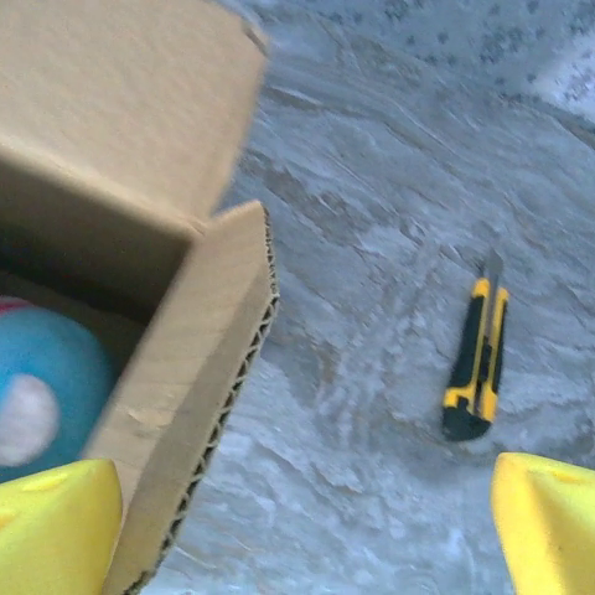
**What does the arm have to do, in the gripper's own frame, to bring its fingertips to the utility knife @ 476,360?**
right: 13.6 cm, down: 13.2 cm, forward: 25.0 cm

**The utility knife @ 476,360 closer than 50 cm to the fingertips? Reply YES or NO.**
YES

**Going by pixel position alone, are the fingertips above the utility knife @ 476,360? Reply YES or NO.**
NO

